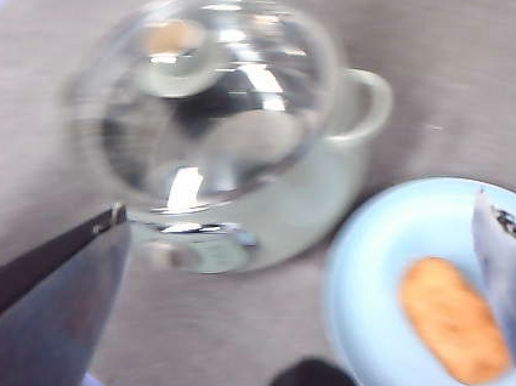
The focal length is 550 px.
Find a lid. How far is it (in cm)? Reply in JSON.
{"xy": [242, 120], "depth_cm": 58.2}
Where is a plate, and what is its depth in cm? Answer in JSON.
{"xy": [418, 219], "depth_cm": 47.5}
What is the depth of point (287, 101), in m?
0.565
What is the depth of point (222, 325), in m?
0.474
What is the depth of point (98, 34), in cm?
75.4
